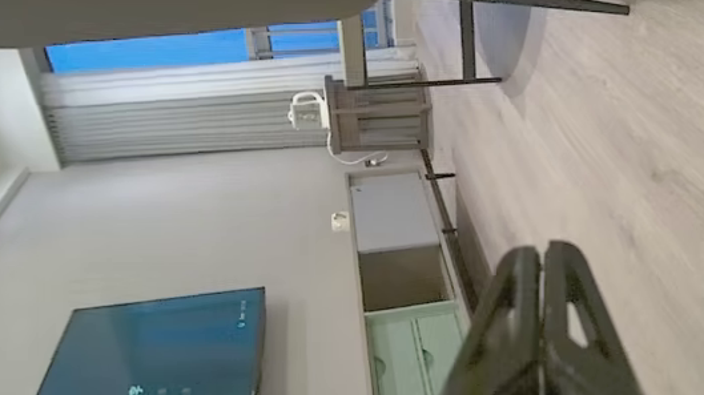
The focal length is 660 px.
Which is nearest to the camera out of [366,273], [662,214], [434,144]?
[662,214]

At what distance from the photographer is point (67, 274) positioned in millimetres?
3311

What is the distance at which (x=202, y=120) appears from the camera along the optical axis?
399.2cm

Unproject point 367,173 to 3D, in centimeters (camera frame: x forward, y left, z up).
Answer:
(312.9, -7.9, 11.3)

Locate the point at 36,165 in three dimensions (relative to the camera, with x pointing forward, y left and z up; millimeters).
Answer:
(4193, 1689, 192)

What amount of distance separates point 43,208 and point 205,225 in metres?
0.92

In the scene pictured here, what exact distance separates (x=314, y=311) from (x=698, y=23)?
2.21 metres

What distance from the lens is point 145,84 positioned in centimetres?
397.4

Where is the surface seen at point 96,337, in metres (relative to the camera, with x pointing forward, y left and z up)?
(2.784, 0.907, -0.509)

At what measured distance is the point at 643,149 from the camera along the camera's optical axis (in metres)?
1.00

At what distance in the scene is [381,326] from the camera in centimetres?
219.0

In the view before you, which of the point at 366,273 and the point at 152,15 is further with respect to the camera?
the point at 366,273

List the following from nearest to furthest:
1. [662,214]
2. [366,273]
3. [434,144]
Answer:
1. [662,214]
2. [366,273]
3. [434,144]

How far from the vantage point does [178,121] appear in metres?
4.01

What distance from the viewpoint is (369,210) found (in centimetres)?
276.7

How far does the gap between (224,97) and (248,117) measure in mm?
165

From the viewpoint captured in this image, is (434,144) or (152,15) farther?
(434,144)

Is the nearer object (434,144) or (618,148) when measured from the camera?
(618,148)

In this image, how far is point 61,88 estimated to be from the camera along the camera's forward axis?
4.03 meters

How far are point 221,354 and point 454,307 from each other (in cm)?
87.8

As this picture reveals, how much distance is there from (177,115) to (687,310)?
3458mm

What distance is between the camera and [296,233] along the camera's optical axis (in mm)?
3283

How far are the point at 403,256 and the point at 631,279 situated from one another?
145.9 centimetres
